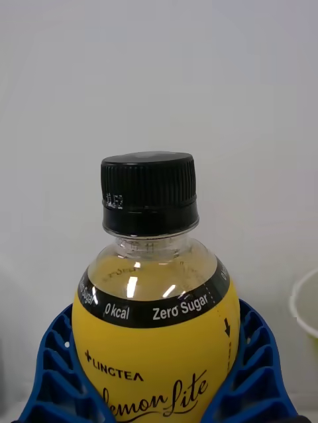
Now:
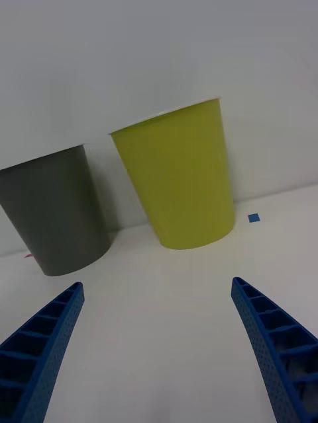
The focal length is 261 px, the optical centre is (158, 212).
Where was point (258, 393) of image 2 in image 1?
out of view
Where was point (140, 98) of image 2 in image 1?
out of view
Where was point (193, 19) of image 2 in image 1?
out of view
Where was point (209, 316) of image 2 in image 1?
out of view
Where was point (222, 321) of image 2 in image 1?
out of view
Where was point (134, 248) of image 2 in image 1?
out of view
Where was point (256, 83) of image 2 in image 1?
out of view
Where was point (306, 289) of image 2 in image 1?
out of view
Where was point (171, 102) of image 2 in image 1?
out of view
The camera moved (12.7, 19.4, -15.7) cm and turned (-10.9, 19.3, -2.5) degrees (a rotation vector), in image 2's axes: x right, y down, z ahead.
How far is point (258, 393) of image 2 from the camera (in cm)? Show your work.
Same point in image 1: out of view, so can't triangulate
Depth ~ 20.6 cm
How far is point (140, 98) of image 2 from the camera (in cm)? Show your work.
Same point in image 1: out of view, so can't triangulate
Depth ~ 55.0 cm
